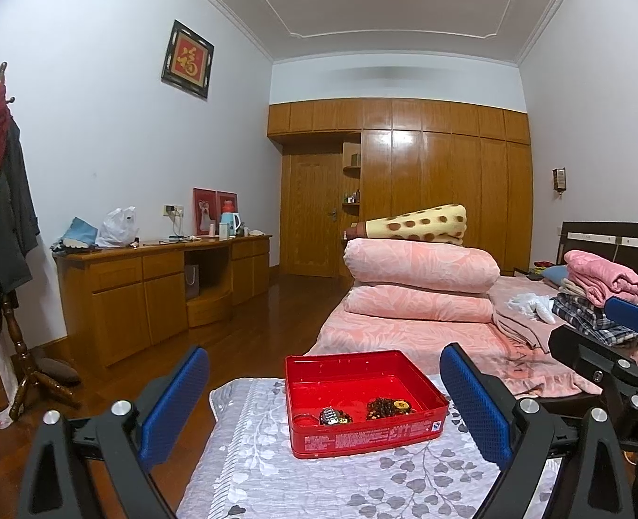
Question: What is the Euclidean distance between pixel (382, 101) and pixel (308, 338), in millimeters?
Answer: 3029 millimeters

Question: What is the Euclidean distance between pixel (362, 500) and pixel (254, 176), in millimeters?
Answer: 3618 millimeters

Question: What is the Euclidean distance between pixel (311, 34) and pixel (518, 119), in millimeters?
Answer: 2934 millimeters

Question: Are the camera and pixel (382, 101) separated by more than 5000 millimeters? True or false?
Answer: False

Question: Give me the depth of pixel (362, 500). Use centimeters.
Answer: 26.5 centimeters

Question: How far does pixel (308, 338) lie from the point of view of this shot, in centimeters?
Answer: 200.3 centimeters

